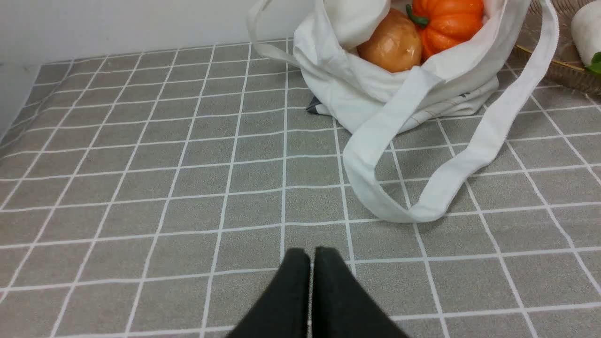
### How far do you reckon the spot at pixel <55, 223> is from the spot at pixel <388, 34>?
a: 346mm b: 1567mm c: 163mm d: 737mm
a: 346mm

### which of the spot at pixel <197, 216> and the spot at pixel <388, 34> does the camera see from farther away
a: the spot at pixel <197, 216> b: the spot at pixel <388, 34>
b: the spot at pixel <388, 34>

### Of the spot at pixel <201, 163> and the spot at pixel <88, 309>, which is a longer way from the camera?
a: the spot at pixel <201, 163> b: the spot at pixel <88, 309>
a: the spot at pixel <201, 163>

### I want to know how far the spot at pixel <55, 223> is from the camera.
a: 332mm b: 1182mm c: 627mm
a: 332mm

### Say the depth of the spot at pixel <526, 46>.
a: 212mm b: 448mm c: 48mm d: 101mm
b: 448mm

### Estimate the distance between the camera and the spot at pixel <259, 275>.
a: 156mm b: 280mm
b: 280mm

